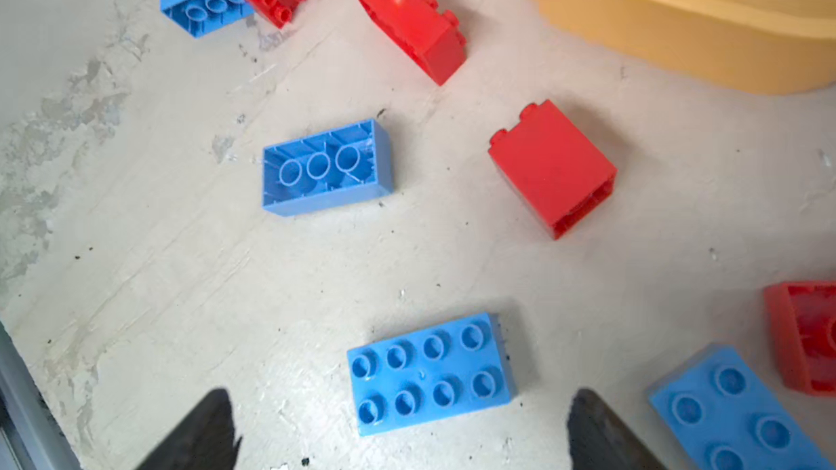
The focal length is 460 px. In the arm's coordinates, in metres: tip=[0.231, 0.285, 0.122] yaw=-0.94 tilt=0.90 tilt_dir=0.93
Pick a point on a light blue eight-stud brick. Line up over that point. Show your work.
Light blue eight-stud brick: pixel (432, 373)
Spot straight below the gripper: (485, 400)
Error right in the picture ≈ -0.021 m
Error up in the picture ≈ 0.008 m
Picture right, in the arm's axes = (cos(yaw), sin(yaw)) = (cos(-0.94), sin(-0.94)) = (0.590, -0.808)
Picture up, in the arm's axes = (-sin(yaw), cos(yaw)) = (0.808, 0.590)
Move = error right × picture right + error up × picture up = -0.021 × (0.590, -0.808) + 0.008 × (0.808, 0.590) = (-0.006, 0.022) m
New position = tip + move = (0.231, 0.285) + (-0.006, 0.022) = (0.225, 0.307) m
Distance to move = √((-0.006)² + 0.022²) = 0.023 m
Already lined up (within 0.02 m)? 0.023 ≥ 0.02, so no
